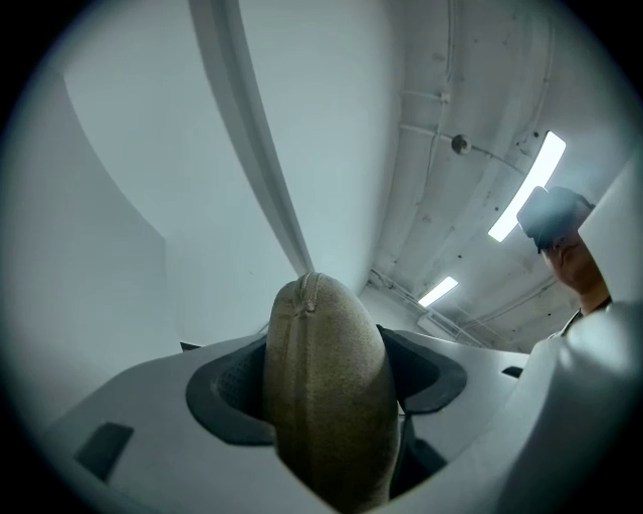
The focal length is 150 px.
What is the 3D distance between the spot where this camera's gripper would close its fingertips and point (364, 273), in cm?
369.8

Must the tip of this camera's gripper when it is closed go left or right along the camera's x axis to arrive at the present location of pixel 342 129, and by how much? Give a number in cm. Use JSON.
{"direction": "right", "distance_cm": 9.8}

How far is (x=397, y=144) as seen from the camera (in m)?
1.54

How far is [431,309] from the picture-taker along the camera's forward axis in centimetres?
340.5

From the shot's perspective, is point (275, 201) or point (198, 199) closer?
point (198, 199)

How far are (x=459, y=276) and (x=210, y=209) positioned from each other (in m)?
3.75

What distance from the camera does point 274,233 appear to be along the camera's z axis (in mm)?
1195

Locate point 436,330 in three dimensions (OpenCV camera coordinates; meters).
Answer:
(2.916, 1.972, 3.310)

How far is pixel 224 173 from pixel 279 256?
0.85 m

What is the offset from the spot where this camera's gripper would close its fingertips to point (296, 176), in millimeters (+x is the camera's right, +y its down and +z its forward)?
(-199, -565, 769)

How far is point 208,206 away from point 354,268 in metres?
2.47

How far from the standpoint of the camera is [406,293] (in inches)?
146.84

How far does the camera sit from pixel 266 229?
1.11 meters

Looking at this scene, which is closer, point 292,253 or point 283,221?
point 283,221

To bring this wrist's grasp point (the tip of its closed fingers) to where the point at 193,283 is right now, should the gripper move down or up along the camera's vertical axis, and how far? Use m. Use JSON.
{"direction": "down", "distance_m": 0.131}

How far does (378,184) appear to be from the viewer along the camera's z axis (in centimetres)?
174.7

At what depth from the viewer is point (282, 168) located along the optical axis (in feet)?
2.54

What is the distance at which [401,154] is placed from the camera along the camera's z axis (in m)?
1.66

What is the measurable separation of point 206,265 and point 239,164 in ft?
2.26

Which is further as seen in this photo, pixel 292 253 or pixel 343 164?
pixel 292 253

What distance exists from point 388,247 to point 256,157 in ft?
9.61

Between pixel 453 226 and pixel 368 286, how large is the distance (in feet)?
10.56

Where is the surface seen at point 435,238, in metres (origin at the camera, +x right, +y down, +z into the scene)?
(1.917, -0.334, 2.352)

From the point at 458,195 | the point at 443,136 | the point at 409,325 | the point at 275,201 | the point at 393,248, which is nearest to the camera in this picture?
the point at 275,201

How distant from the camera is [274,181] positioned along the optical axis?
0.93m

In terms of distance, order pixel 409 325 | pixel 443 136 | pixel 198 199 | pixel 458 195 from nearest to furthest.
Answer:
1. pixel 198 199
2. pixel 443 136
3. pixel 458 195
4. pixel 409 325

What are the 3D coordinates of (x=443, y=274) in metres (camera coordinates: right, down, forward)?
(2.398, 0.360, 2.681)
